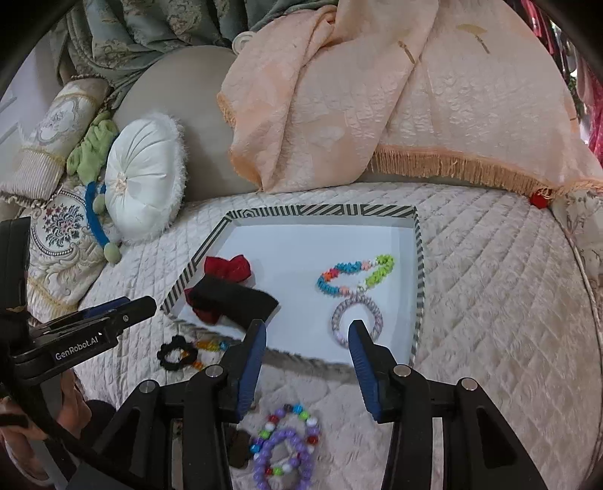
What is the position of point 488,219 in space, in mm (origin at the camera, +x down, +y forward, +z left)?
(-78, 281, -298)

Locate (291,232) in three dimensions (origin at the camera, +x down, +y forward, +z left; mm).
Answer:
(-58, 375, 20)

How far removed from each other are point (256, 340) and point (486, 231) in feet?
1.147

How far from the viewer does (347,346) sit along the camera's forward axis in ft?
0.728

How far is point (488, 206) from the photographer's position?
30.1cm

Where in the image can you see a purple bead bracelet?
(283, 452)

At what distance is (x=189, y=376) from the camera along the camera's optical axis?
0.800 ft

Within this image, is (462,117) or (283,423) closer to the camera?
(283,423)

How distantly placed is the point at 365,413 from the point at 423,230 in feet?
0.837

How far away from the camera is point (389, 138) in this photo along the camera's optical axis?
33.3 centimetres

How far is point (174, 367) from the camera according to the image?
0.245 m

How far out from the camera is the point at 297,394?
0.206 m

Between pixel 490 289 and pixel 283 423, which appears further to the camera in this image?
pixel 490 289

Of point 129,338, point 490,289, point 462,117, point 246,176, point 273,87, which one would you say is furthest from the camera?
point 246,176

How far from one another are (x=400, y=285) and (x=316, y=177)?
28.5 centimetres

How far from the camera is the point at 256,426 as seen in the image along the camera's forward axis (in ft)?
0.616

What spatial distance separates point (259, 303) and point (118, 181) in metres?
0.614

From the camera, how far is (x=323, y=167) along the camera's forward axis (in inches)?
16.52
